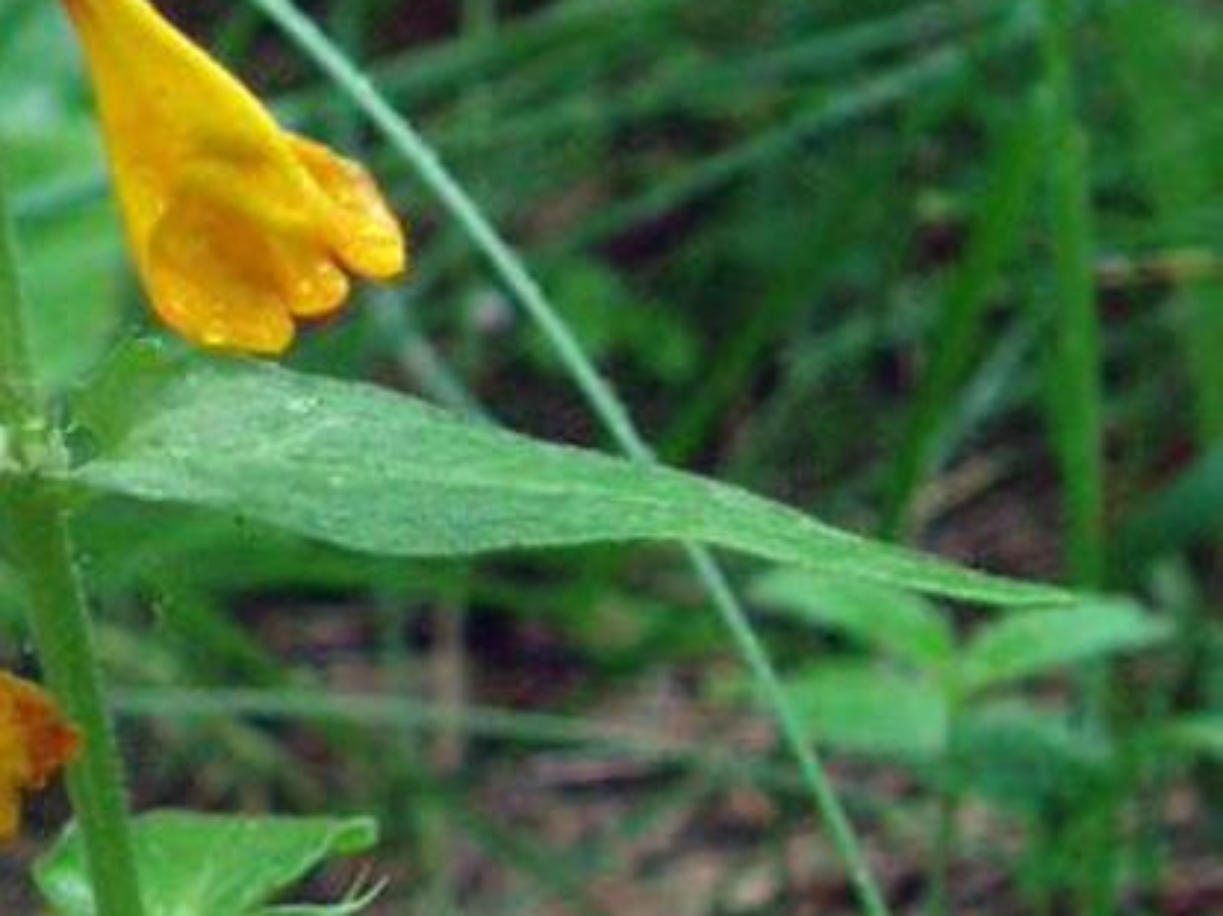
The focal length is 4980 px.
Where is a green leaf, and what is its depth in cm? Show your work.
Location: (431, 478)
Edges: (86, 416), (1050, 593)
Apparent span = √((1050 - 86)² + (593 - 416)²) = 980 px
Real span ≈ 3.9 cm
Distance = focal length · real span / apparent span = 4980 · 3.9 / 980 = 19.8 cm
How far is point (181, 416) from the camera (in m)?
0.20
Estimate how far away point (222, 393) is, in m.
0.20
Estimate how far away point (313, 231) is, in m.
0.20
